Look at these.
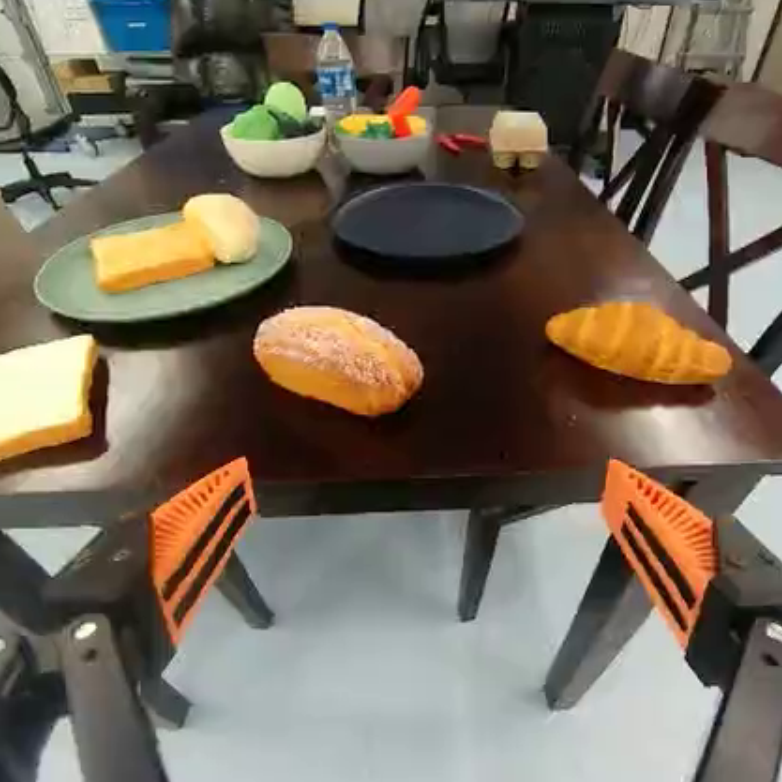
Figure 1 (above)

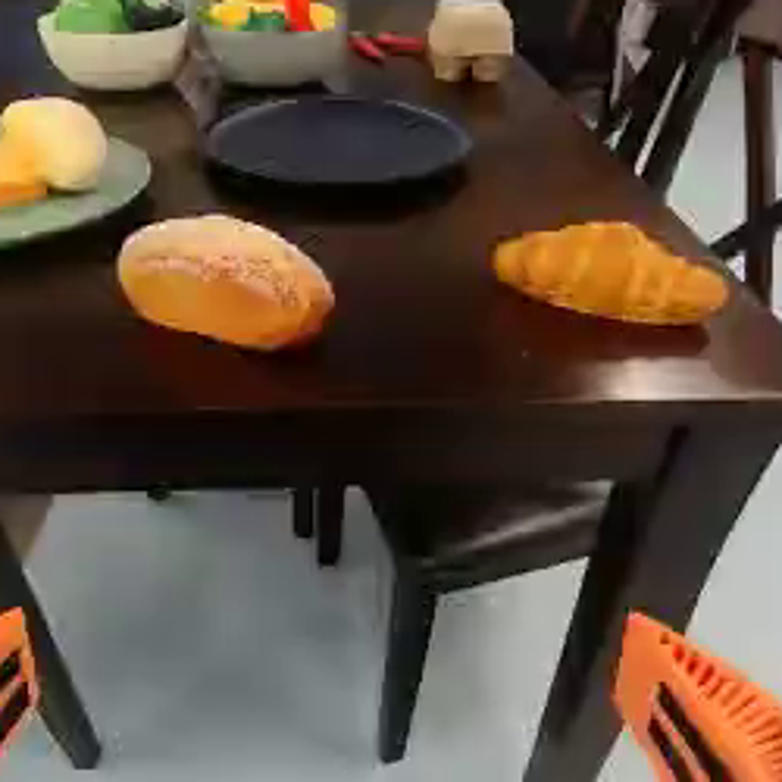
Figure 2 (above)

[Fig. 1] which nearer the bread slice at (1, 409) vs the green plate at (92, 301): bread slice
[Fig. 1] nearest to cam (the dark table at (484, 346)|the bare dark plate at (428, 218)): dark table
